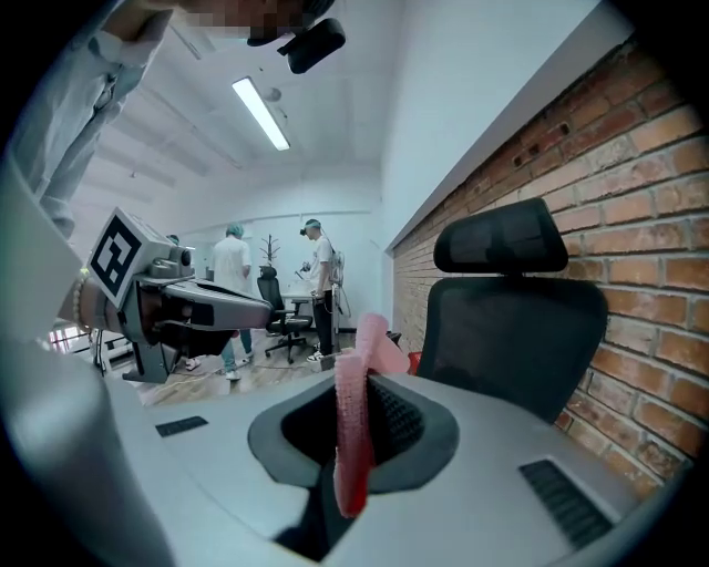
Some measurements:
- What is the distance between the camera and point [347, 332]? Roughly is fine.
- From the lens, point [347, 332] is about 292 centimeters away.
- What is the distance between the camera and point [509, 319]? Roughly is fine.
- From the lens, point [509, 319] is about 35 centimeters away.
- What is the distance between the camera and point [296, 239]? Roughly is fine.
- From the lens, point [296, 239] is about 289 centimeters away.
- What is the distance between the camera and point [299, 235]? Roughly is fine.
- From the lens, point [299, 235] is about 289 centimeters away.
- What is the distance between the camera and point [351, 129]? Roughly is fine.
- From the lens, point [351, 129] is about 212 centimeters away.
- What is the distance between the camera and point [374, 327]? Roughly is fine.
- From the lens, point [374, 327] is about 12 centimeters away.
